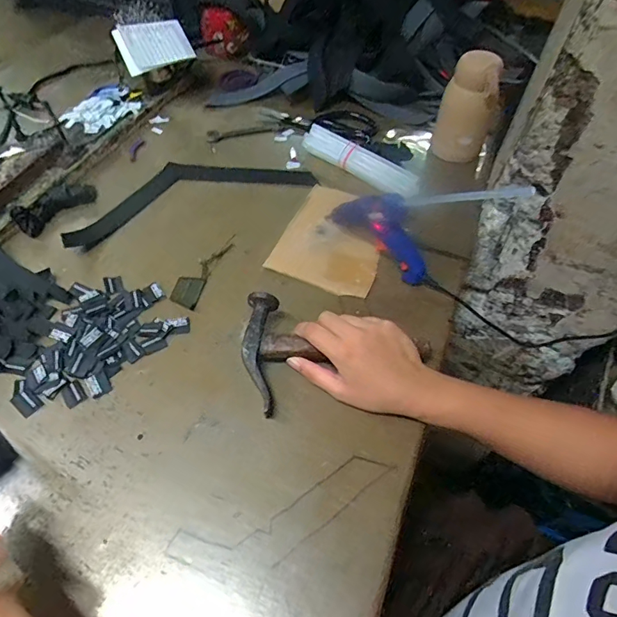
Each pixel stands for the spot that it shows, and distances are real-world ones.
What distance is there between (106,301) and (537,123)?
48.5cm

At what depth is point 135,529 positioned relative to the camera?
354mm

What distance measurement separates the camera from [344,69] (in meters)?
0.732

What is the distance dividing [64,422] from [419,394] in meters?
0.330

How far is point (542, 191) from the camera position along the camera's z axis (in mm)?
465

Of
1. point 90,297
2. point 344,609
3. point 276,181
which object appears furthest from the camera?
point 276,181

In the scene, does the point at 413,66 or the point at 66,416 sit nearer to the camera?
the point at 66,416

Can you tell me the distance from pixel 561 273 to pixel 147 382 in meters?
0.486

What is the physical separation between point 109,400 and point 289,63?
2.203ft

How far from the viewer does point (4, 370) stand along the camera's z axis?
0.432m

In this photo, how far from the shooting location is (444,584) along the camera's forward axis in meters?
0.442

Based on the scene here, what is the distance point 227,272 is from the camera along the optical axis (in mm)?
526

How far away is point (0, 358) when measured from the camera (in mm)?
434

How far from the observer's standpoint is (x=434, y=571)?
45.0 cm

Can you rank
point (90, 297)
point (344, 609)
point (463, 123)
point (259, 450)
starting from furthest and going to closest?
point (463, 123) > point (90, 297) > point (259, 450) > point (344, 609)

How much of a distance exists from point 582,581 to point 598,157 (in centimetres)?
35.7

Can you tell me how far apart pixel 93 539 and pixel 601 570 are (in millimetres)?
358

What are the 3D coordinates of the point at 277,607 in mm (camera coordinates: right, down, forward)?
(-23, 222, 324)

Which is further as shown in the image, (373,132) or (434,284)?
(373,132)

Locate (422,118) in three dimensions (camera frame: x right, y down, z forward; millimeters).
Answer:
(199, -332, 757)

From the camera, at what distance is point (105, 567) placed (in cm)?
33.6

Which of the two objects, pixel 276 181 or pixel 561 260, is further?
pixel 276 181

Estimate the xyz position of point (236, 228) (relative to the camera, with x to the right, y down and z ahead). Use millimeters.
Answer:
(-95, -105, 572)
